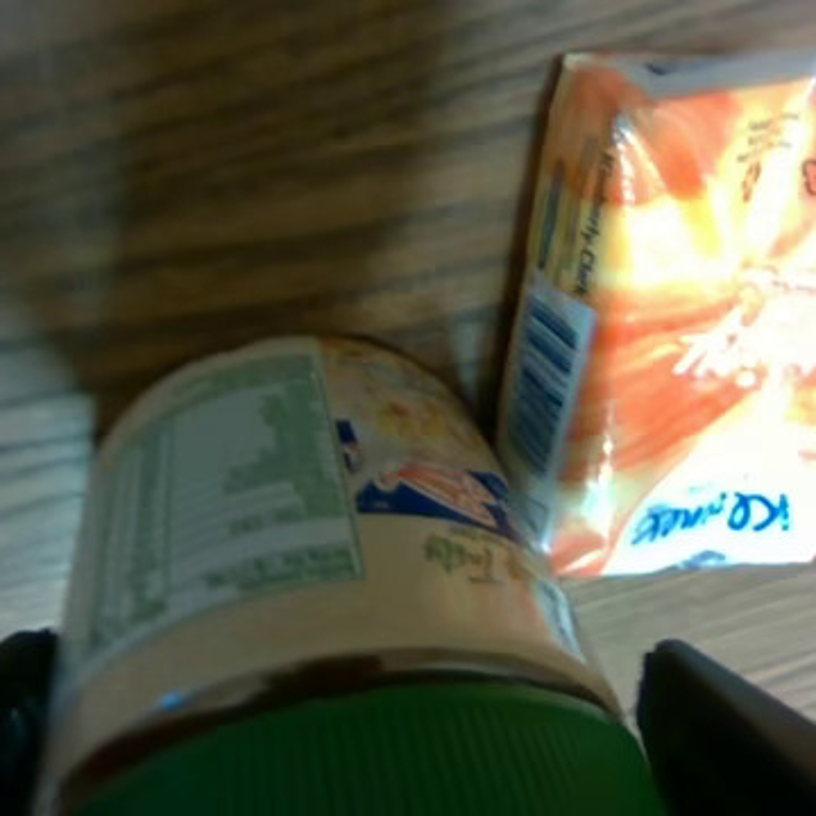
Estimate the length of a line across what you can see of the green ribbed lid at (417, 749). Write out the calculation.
Actual span ≈ 4.6 cm
Edges: (168, 749), (638, 749)
Span in pixels = 638 - 168 = 470 px
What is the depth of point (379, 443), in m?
0.093
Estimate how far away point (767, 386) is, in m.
0.108
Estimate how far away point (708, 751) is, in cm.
7.7
